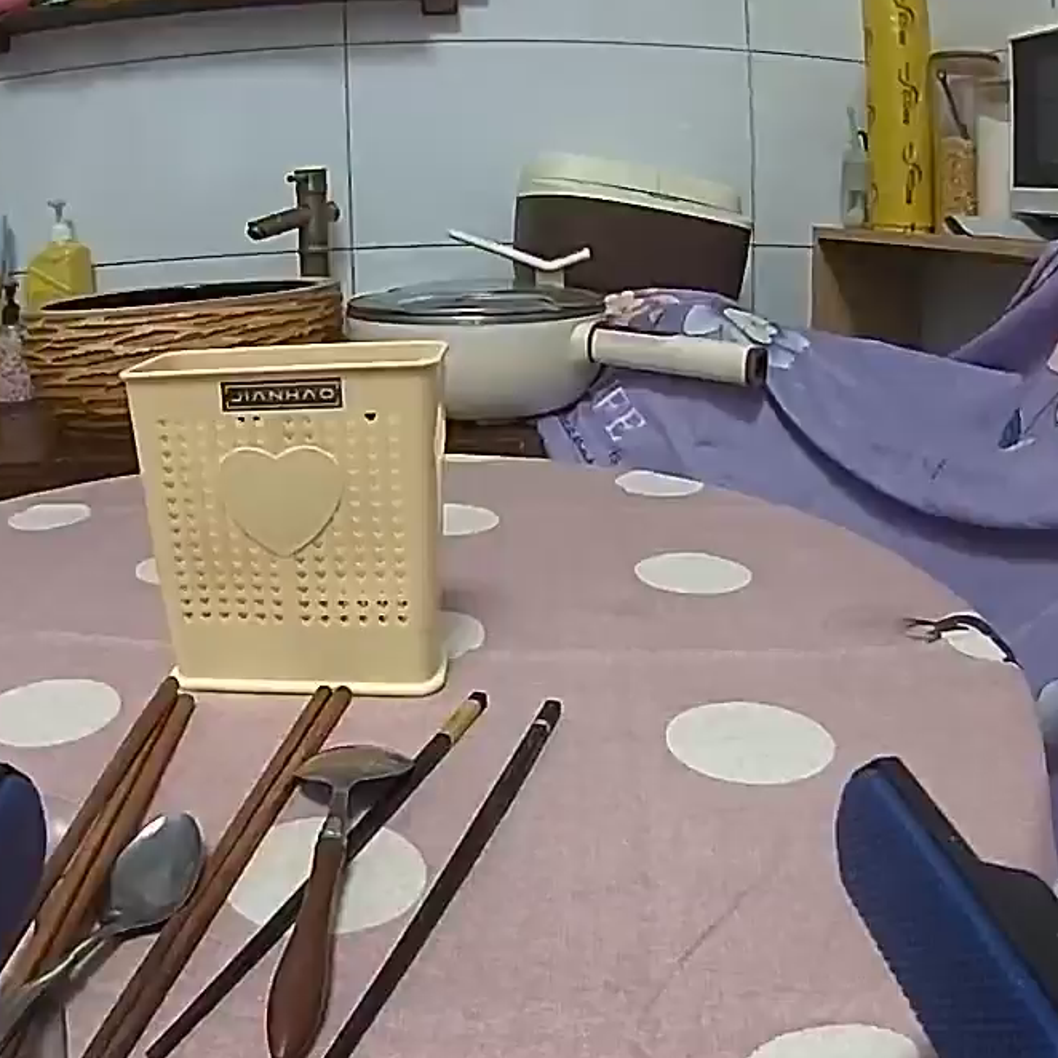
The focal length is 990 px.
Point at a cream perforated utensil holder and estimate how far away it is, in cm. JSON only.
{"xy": [296, 517], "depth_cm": 42.9}
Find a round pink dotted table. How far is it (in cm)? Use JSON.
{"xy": [627, 887], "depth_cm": 30.5}
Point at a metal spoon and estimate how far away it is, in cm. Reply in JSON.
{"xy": [155, 865], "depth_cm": 30.8}
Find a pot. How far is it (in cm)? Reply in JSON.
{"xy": [486, 342], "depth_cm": 95.4}
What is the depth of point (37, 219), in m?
1.332
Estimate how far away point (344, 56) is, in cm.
130.0
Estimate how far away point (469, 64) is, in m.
1.311
